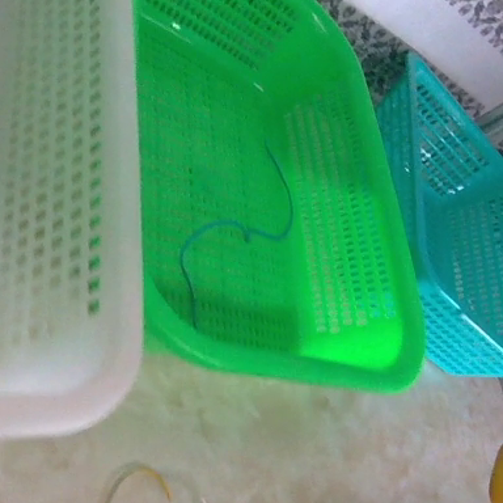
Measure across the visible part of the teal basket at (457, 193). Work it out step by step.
Actual size ≈ 36.8 cm
Edges: (432, 74), (496, 376)
Apparent size = √((496 - 432)² + (376 - 74)²) = 309 px
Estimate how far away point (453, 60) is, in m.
0.649
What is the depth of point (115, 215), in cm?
22.9
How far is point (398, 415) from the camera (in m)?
0.501
